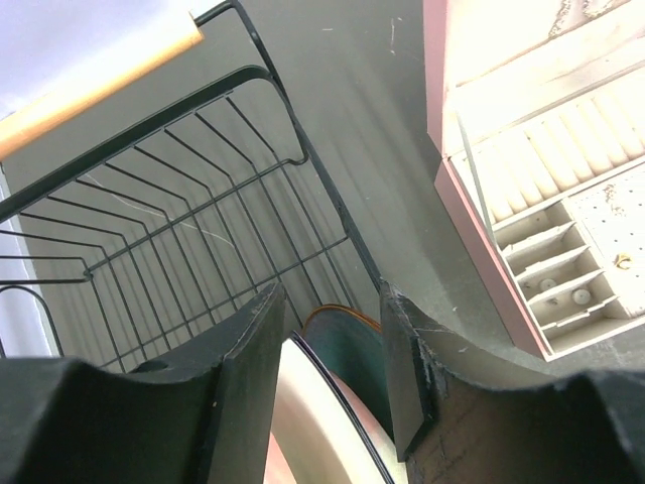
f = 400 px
(1) Identify whichever of the surface at <185, 351> and the surface at <436, 275> lies farther from the camera.
Solution: surface at <436, 275>
(2) Looking at this photo, what's the depth of the surface at <508, 254> in centimeters? Digits only.
Solution: 30.1
(3) Along the viewing direction, how far away is the surface at <144, 332> in centimeters? Digits only.
Solution: 40.9
